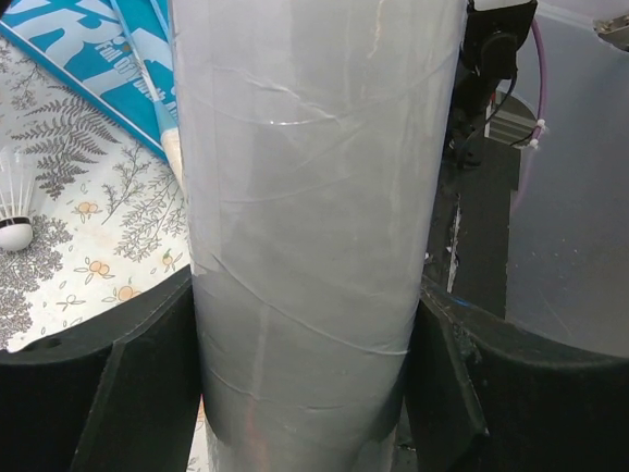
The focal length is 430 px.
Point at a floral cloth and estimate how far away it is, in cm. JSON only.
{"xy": [109, 213], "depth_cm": 38.3}
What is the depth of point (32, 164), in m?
0.397
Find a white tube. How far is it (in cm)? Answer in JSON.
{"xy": [313, 61], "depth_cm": 6.9}
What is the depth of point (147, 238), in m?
0.376
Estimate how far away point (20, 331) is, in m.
0.322
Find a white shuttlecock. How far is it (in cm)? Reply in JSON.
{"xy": [0, 177], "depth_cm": 38.3}
